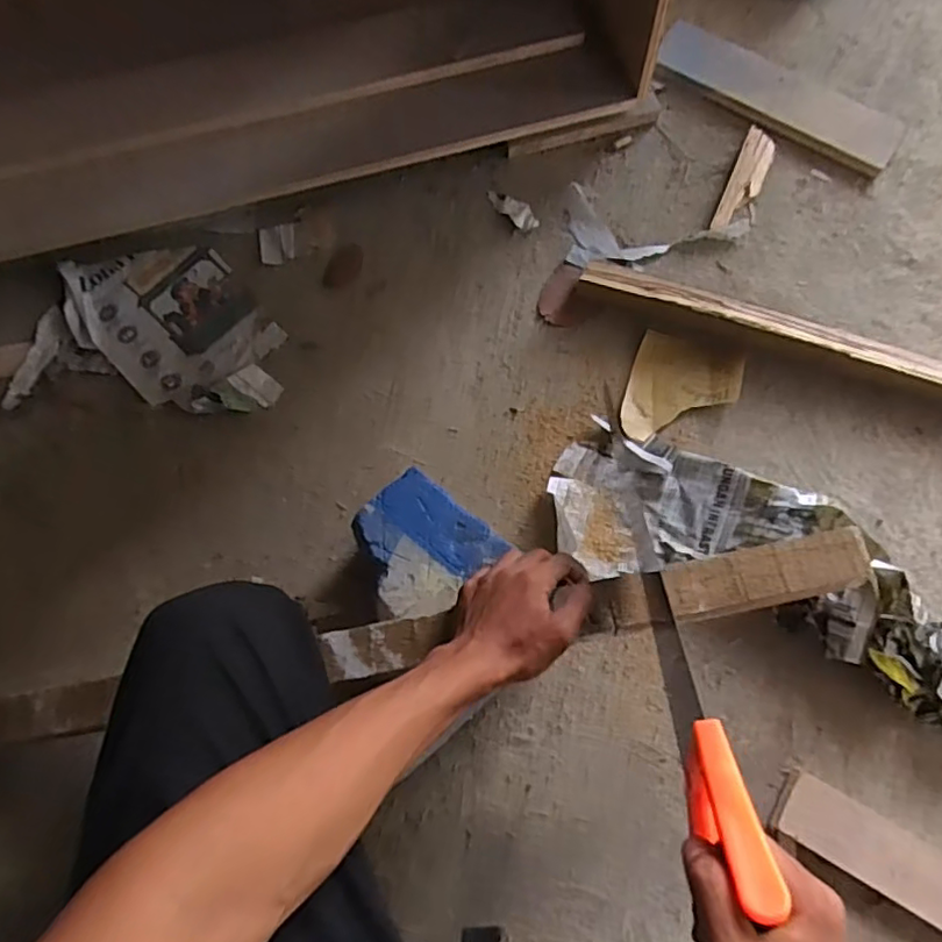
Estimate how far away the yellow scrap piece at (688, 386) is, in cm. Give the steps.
Endpoints: (628, 375), (737, 400)
Physical span: about 12.2 cm
Apparent span = sqrt((737 - 628)^2 + (400 - 375)^2) = 112 px
Focal length: about 670 px
Distance from the camera = focal length * physical span / apparent span = 670 * 12.2 / 112 = 73.0 cm
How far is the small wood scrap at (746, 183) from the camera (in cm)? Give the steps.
Endpoints: (761, 128), (718, 229)
Physical span: about 13.4 cm
Apparent span = sqrt((761 - 718)^2 + (229 - 128)^2) = 110 px
Distance from the camera = focal length * physical span / apparent span = 670 * 13.4 / 110 = 81.6 cm
